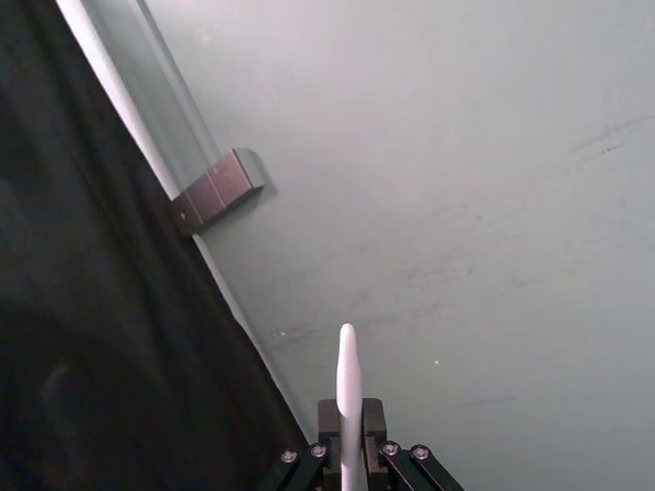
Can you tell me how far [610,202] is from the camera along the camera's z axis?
56.9 centimetres

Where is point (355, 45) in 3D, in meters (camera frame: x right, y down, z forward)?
(0.044, -0.318, 0.689)

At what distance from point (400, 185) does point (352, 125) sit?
0.131 metres

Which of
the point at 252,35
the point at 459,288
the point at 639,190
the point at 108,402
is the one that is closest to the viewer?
the point at 639,190

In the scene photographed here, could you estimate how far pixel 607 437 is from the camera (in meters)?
0.658

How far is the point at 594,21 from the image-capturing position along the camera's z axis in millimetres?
525

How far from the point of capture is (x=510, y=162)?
0.619m

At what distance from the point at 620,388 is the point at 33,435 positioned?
1.010 meters

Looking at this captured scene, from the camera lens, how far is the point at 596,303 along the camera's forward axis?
0.612m

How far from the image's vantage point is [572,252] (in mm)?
610

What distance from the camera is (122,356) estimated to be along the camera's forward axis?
0.909 metres

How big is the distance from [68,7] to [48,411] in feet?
2.887

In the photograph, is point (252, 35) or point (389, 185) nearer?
point (389, 185)

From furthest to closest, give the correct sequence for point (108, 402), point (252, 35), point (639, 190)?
1. point (108, 402)
2. point (252, 35)
3. point (639, 190)

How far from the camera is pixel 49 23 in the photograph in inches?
37.48

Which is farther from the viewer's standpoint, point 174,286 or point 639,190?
point 174,286

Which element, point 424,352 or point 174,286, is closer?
point 424,352

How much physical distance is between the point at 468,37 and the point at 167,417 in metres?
0.920

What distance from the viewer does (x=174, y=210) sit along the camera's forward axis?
0.985 metres

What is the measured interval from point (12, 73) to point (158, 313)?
0.596 meters

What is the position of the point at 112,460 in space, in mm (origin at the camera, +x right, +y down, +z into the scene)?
(-442, 442, 865)

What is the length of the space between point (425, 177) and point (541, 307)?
0.872 ft

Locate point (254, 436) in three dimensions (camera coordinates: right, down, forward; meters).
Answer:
(-0.168, 0.441, 0.983)
